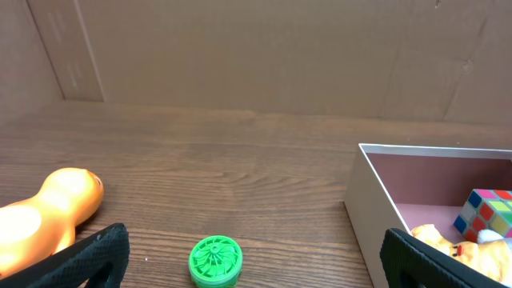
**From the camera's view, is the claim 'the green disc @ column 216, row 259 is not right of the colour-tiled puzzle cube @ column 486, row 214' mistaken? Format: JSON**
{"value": "no"}

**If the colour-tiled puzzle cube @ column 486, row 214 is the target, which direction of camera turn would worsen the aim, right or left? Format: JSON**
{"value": "left"}

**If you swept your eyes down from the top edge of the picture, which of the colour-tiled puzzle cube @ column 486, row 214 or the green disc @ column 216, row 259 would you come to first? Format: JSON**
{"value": "the colour-tiled puzzle cube"}

